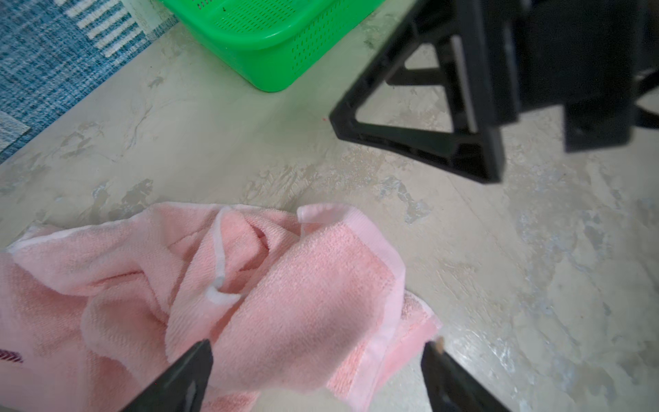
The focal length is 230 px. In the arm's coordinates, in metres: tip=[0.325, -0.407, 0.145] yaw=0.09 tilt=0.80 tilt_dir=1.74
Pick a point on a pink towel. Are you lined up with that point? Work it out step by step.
Pink towel: at (303, 292)
Where the gripper would land if lowered vertically: (321, 315)
Gap right in the image ≈ -0.012 m
Gap up in the image ≈ 0.013 m
Image right, in the arm's axes = (cos(yaw), sin(yaw)) = (cos(0.09), sin(0.09)) = (0.996, 0.090)
Image up, in the arm's axes = (-sin(yaw), cos(yaw)) = (-0.090, 0.996)
Move = gap right · image right + gap up · image up = -0.012 · (0.996, 0.090) + 0.013 · (-0.090, 0.996) = (-0.013, 0.012) m
New position = tip + move = (0.325, -0.407) + (-0.013, 0.012) = (0.312, -0.395) m
Length of the move = √((-0.013)² + 0.012²) = 0.018 m
Lined up (within 0.02 m)? 0.018 < 0.02, so yes
